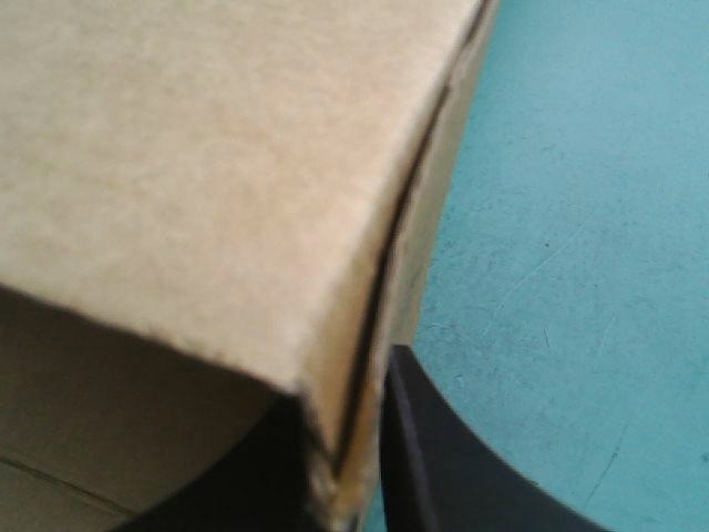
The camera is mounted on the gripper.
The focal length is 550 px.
distance from the surface at [562, 339] to the teal-green worktop at [576, 221]?
Options: 229 millimeters | 43 millimeters | 76 millimeters | 132 millimeters
76 millimeters
Along the viewing direction, how far away is the teal-green worktop at [576, 221]?
Options: 83 millimeters | 44 millimeters | 159 millimeters | 303 millimeters
303 millimeters
How far does the surface at [562, 339] lie from the point of view of this shot?
Options: 261 millimeters | 133 millimeters | 512 millimeters | 68 millimeters
261 millimeters
From the camera's point of view, is the surface at [499, 170] or the surface at [515, 500] farther away?
Options: the surface at [499, 170] | the surface at [515, 500]
the surface at [499, 170]
Is it more than 300 millimeters from the camera to the surface at [608, 62]?
Options: Yes | No
Yes
Quick one: depth of the surface at [401, 501]?
Options: 39 millimeters | 181 millimeters | 84 millimeters
84 millimeters
depth from camera for the surface at [649, 111]
Options: 1127 millimeters | 770 millimeters | 359 millimeters | 526 millimeters
359 millimeters
